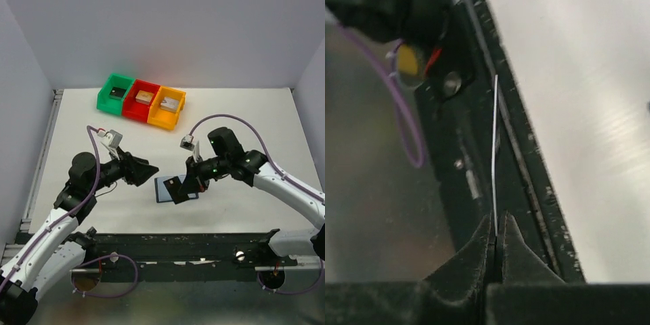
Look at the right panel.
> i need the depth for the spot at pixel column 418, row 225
about 48.0 cm
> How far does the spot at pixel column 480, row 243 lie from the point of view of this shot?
about 10.7 cm
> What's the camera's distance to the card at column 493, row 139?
about 39.6 cm
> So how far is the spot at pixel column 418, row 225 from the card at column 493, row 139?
about 17.4 cm
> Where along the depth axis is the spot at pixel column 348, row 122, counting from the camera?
about 63.0 cm
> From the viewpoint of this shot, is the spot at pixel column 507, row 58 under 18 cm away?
no
